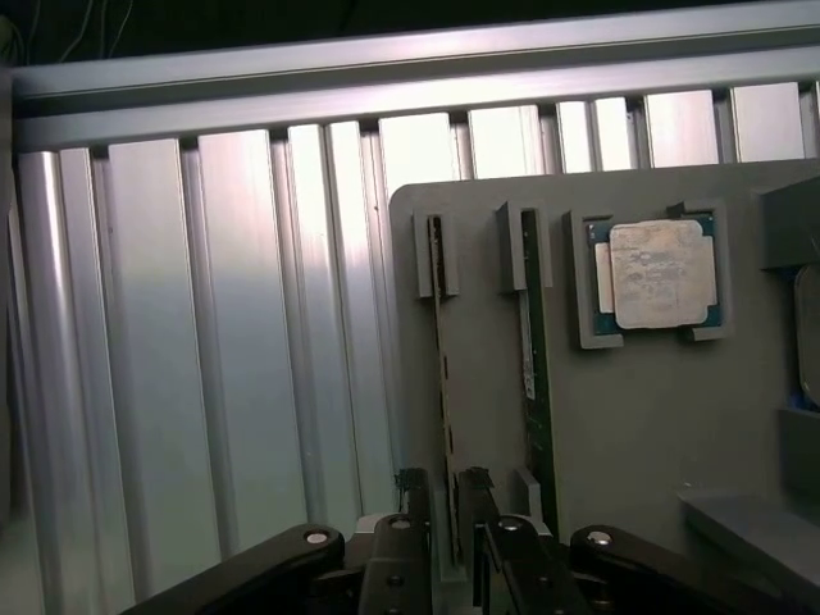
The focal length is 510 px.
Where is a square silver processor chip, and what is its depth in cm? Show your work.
Location: (664, 287)
Endpoints: (659, 221), (667, 327)
Apparent size = √((667 − 659)² + (327 − 221)²) = 106 px
Actual size ≈ 4.3 cm
Depth = focal length × actual size ÷ apparent size = 510 × 4.3 ÷ 106 = 20.7 cm
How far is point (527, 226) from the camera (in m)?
0.194
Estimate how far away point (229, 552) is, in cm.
22.0
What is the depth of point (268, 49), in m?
0.221
